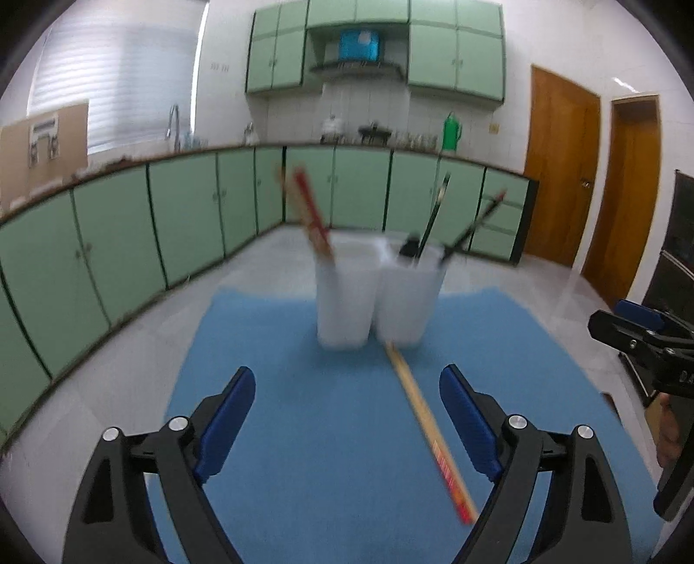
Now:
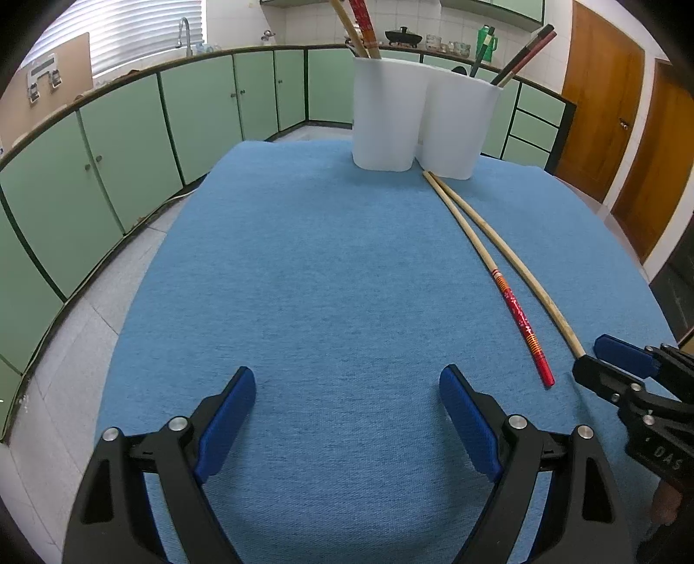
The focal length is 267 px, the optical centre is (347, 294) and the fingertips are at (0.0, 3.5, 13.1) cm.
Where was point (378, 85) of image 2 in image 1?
[334, 286]
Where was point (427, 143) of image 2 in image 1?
[381, 320]
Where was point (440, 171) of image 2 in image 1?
[394, 342]
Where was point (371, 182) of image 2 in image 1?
[332, 364]
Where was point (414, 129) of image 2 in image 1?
[368, 315]
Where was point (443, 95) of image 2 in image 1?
[394, 284]
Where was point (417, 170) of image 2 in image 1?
[374, 343]
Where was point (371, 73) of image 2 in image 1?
[330, 278]
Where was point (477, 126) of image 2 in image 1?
[426, 302]
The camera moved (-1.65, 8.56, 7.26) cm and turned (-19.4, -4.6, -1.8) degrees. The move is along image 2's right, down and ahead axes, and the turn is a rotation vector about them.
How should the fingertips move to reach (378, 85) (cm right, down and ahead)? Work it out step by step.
In image 1: (334, 286)
Lens distortion: too large to triangulate
Estimated depth ≈ 18.1 cm
Right of the camera ≈ 2.7 cm
Down from the camera ≈ -18.5 cm
Offset = (right, down, depth) − fingertips = (2.7, -18.5, 18.1) − (0.0, 3.5, 13.1) = (2.7, -22.0, 5.0) cm
Between the fingers? no
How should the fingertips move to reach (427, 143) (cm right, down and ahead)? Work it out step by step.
In image 1: (381, 320)
Lens distortion: too large to triangulate
Estimated depth ≈ 24.0 cm
Right of the camera ≈ 8.5 cm
Down from the camera ≈ -16.0 cm
Offset = (right, down, depth) − fingertips = (8.5, -16.0, 24.0) − (0.0, 3.5, 13.1) = (8.5, -19.5, 10.9) cm
Between the fingers? no
